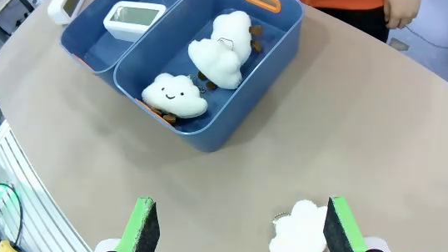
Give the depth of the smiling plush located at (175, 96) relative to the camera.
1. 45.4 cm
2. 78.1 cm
1. 45.4 cm
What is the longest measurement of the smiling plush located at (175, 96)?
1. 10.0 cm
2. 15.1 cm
1. 10.0 cm
